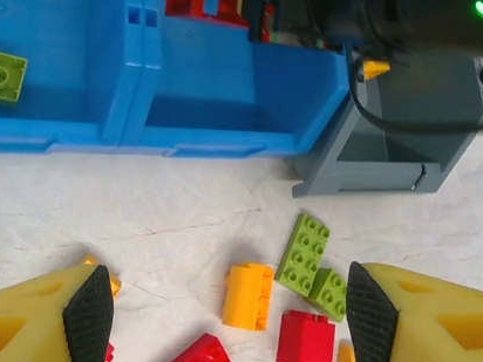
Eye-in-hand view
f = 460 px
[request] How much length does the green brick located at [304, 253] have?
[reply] 6.3 cm
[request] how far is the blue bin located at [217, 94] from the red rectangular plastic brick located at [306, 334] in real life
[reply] 20.7 cm
